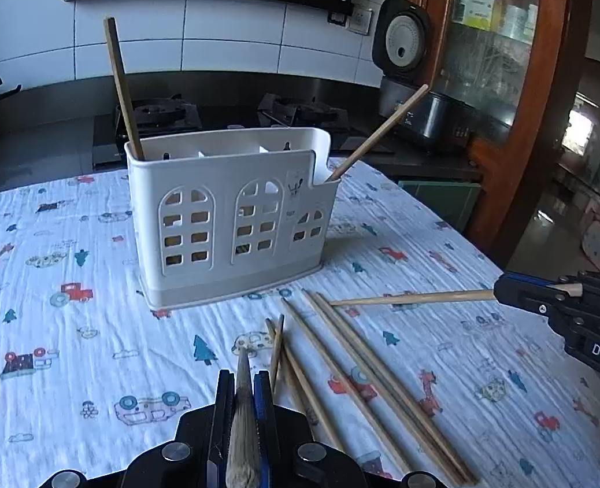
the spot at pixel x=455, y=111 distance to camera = 39 inches
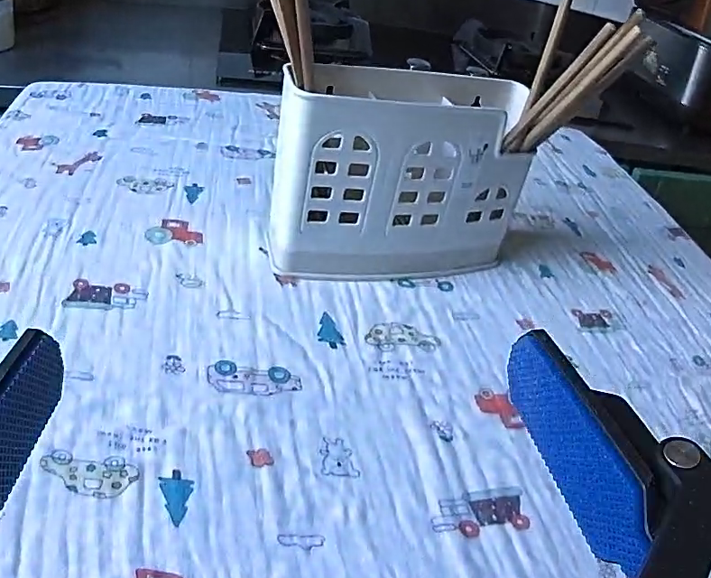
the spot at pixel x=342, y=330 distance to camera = 15 inches
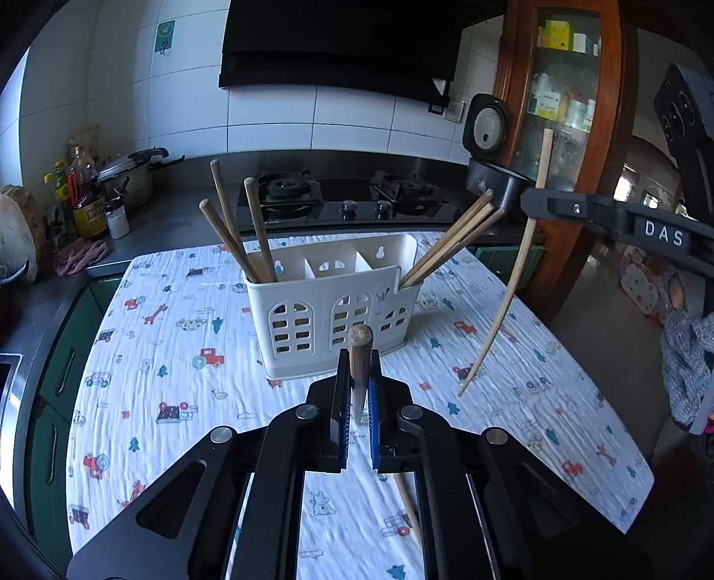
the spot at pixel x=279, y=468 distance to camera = 2 inches
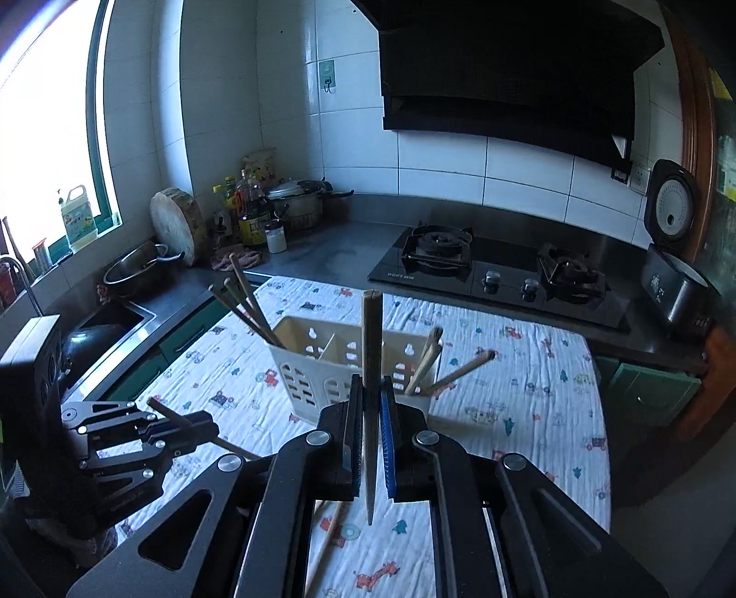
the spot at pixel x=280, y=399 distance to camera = 16 inches
